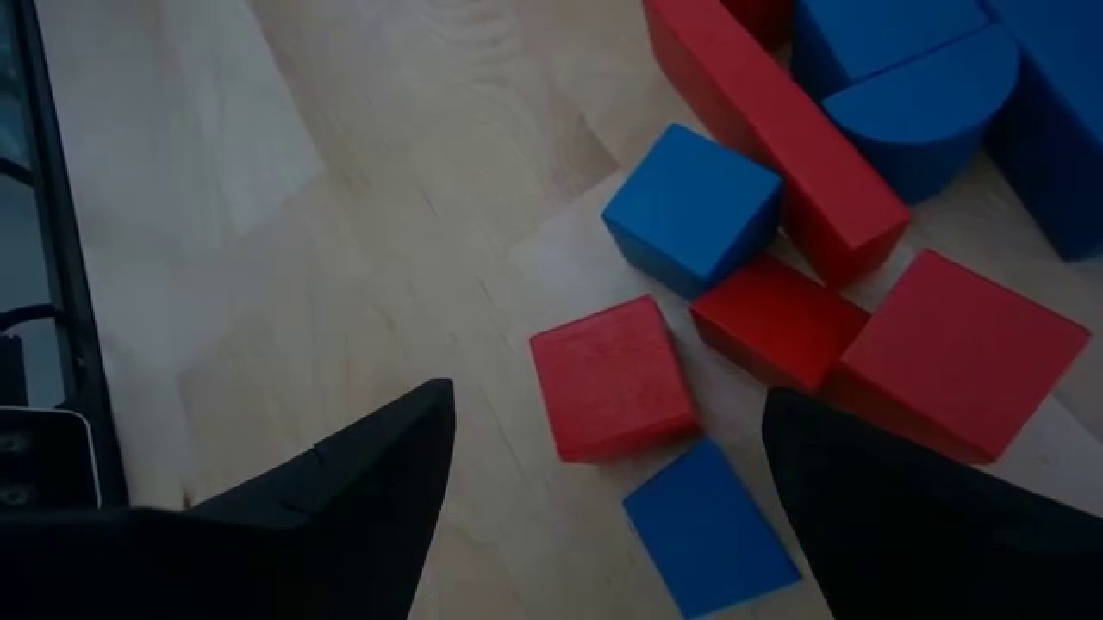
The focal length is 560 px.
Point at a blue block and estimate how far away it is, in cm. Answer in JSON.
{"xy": [707, 534], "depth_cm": 11.9}
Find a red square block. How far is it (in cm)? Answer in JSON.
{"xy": [959, 355], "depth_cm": 10.2}
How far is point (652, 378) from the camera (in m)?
0.118
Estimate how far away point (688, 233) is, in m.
0.126
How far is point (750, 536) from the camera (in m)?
0.115
